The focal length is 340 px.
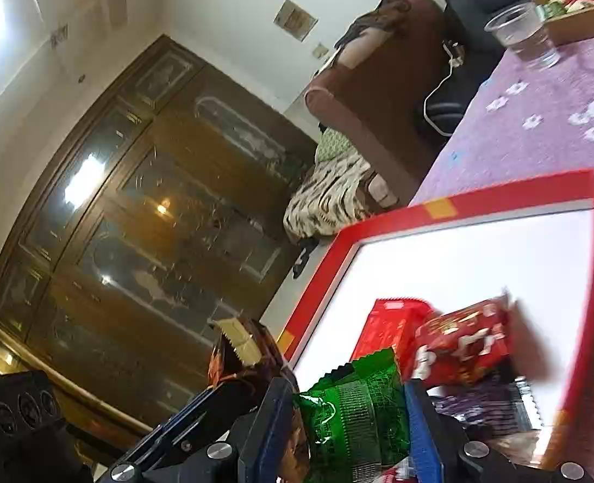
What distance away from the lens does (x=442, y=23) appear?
1.290m

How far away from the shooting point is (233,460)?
69 mm

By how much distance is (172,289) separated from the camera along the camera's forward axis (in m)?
2.847

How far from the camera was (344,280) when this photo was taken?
0.334 m

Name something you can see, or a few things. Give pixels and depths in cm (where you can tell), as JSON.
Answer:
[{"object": "dark purple wrapper", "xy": [488, 410], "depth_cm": 10.8}, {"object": "clear plastic cup", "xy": [526, 35]}, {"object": "green packet", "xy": [357, 432], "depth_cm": 9.8}]

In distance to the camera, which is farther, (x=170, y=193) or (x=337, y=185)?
(x=170, y=193)

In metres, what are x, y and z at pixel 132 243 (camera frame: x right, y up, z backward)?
(-1.478, 0.038, -2.751)

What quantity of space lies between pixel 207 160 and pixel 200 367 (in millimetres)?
1912

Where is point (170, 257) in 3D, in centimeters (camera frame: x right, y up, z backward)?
(-113.4, -10.4, -286.2)

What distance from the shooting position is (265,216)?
3183 millimetres

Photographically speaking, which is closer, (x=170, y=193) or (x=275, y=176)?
(x=170, y=193)

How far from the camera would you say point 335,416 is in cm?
10.2

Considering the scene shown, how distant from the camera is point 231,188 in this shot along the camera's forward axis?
308.6cm

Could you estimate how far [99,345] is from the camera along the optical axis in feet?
8.406

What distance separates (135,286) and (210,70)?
220.0cm

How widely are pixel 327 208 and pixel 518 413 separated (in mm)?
1948

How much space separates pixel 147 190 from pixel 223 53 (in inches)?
59.65

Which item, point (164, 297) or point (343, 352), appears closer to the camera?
point (343, 352)
